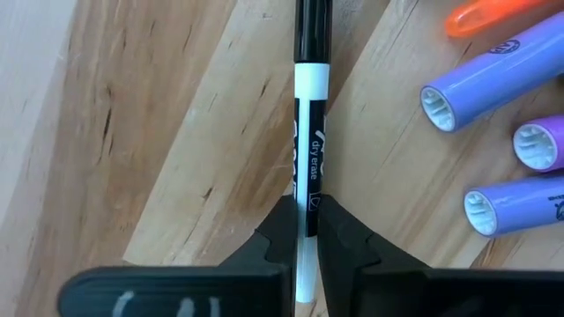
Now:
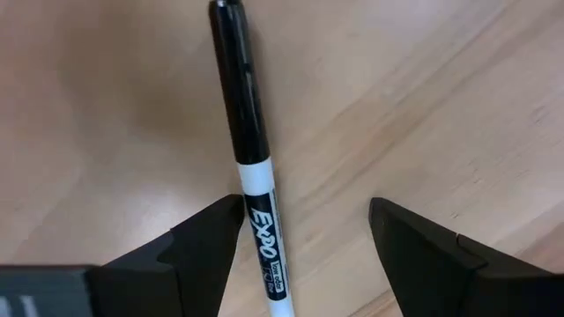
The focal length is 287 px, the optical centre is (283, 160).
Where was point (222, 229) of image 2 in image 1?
on the gripper
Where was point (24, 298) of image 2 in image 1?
on the gripper
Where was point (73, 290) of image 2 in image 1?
on the gripper
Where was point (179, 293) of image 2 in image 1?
on the gripper
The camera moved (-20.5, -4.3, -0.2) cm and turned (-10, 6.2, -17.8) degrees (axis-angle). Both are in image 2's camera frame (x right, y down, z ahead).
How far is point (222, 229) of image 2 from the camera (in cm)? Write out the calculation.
In image 1: it moves with the camera, so can't triangulate
Depth ≈ 7.0 cm
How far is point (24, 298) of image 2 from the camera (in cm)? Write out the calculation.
In image 1: it moves with the camera, so can't triangulate
Depth ≈ 3.4 cm
